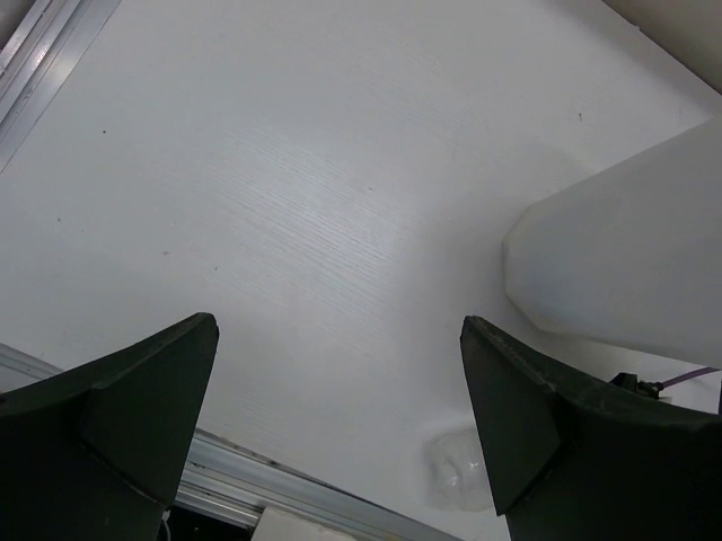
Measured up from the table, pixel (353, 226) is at zero centimetres.
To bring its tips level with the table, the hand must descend thirty centimetres.
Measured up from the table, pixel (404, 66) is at zero centimetres.
